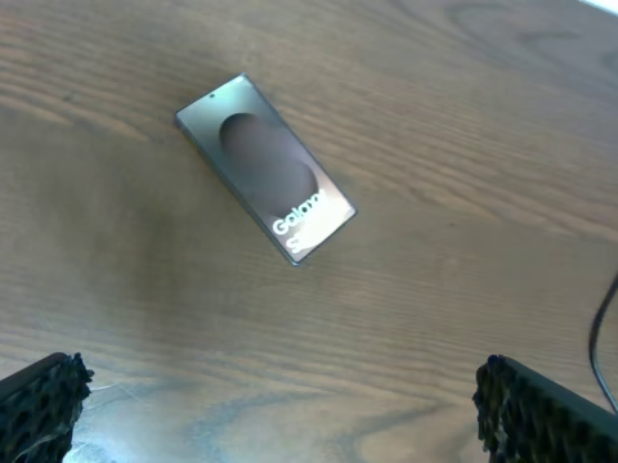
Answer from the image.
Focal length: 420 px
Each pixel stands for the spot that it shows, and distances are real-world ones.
**Question:** How far does pixel x=520, y=64 sit from pixel x=62, y=268? Use a full sentence.
**Answer:** As the crow flies, pixel x=62, y=268 to pixel x=520, y=64 is 0.530 m.

**Question:** Along the viewing direction, how far away is pixel x=142, y=437? Use a full sentence.
**Answer:** Relative to the camera, pixel x=142, y=437 sits at a depth of 0.276 m.

**Question:** What's the camera depth reading for pixel x=520, y=64? Use a full sentence.
**Answer:** The estimated depth of pixel x=520, y=64 from the camera is 0.509 m.

**Question:** Give me the direct distance from pixel x=290, y=431 to pixel x=168, y=224. Use a full sentence.
**Answer:** A straight line from pixel x=290, y=431 to pixel x=168, y=224 would be 0.183 m long.

**Question:** Need depth of pixel x=168, y=224 from the camera. Use a full sentence.
**Answer:** The estimated depth of pixel x=168, y=224 from the camera is 0.320 m.

**Question:** how far is it pixel x=325, y=405 to pixel x=285, y=354
Use a full sentence.
**Answer:** The 3D distance between pixel x=325, y=405 and pixel x=285, y=354 comes to 0.050 m.

**Question:** does pixel x=285, y=354 exceed 0.7 m in distance from the camera
**Answer:** No.

**Question:** distance from camera to pixel x=62, y=268? Use a full sentence.
**Answer:** The z-distance from the camera to pixel x=62, y=268 is 0.286 m.

